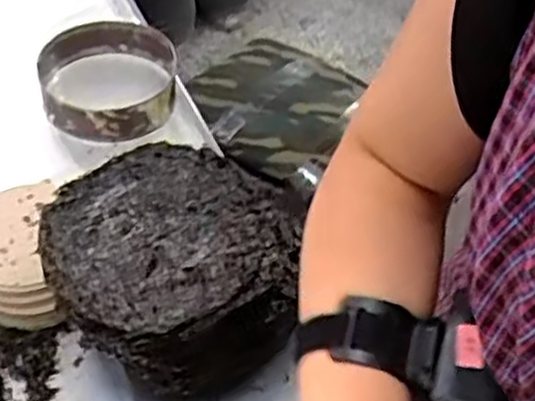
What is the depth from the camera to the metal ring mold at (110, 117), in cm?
96.6
